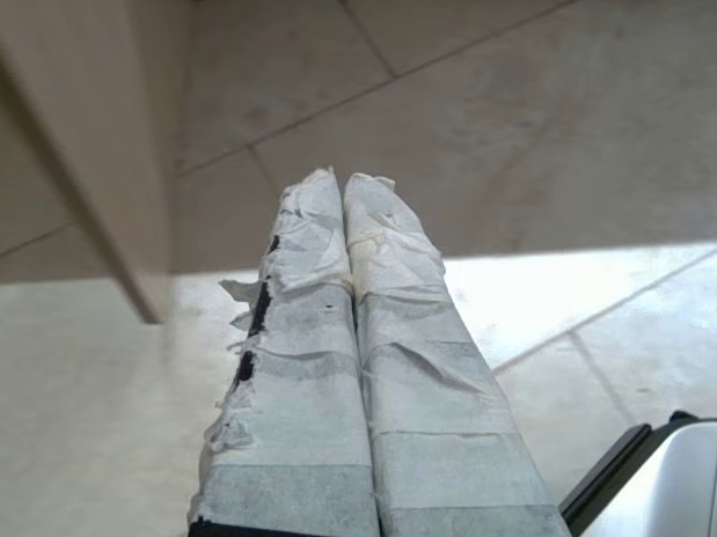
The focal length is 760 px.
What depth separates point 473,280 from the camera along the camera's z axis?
0.769 m

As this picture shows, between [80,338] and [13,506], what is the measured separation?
163 mm

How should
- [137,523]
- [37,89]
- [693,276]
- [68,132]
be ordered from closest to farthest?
[37,89]
[68,132]
[137,523]
[693,276]

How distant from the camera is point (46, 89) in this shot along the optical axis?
1.152 feet

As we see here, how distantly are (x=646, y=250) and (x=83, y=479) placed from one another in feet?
1.946

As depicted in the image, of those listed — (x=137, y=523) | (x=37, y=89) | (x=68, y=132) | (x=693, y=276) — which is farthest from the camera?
(x=693, y=276)

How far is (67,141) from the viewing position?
0.385 m

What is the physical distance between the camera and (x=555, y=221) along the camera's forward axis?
797mm

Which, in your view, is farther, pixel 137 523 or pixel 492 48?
pixel 492 48

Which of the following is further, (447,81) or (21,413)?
(447,81)

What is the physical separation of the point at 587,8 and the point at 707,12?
0.138 m

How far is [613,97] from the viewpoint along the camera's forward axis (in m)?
0.859

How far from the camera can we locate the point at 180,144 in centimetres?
75.1

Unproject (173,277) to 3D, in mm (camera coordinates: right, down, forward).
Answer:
(-189, 9, 744)

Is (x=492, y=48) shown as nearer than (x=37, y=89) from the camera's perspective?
No

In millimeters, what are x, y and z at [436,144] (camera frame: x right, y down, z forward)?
(80, -135, 822)

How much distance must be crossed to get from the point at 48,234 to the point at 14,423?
194 mm

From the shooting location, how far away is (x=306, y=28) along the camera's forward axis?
86.6 cm

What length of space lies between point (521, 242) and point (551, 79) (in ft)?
0.679

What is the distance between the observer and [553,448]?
0.711m

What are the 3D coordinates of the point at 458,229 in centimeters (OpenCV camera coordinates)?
(9.9, -4.0, 78.7)

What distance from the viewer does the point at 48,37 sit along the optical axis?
350mm

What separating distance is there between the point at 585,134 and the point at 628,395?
0.931ft
